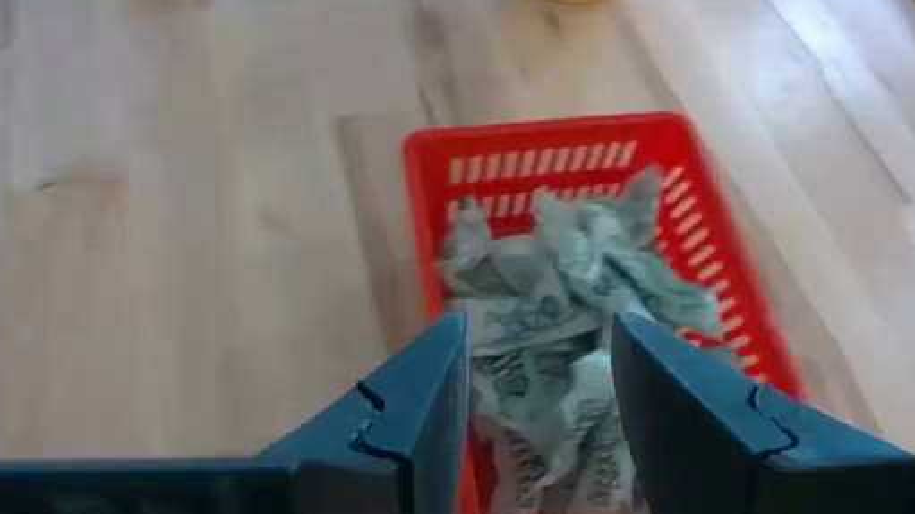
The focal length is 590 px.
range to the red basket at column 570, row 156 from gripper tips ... 133mm
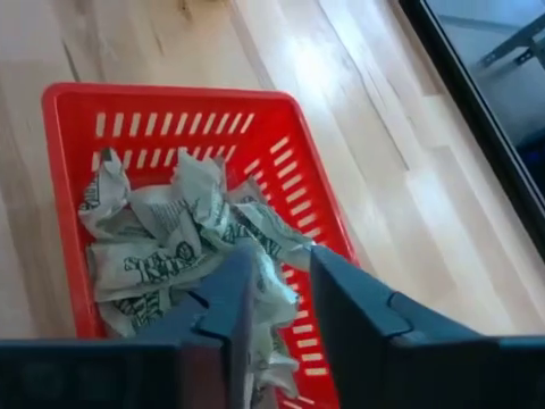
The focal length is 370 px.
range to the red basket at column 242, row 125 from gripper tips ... 97mm
